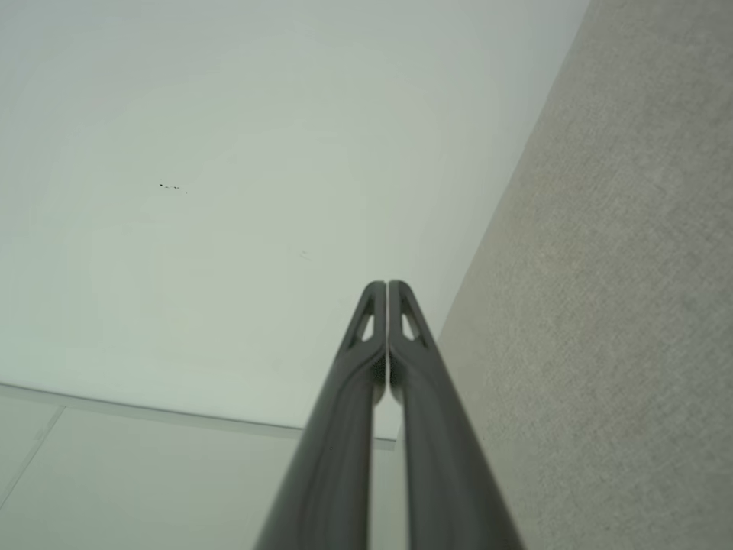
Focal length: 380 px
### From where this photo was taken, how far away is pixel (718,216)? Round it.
0.15 metres

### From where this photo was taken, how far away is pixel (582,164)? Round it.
0.25 metres

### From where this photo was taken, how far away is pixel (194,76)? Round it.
0.51 metres

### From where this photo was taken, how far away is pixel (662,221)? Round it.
0.18 metres

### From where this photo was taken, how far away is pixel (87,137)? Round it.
0.56 metres

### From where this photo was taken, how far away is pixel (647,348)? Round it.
0.17 metres

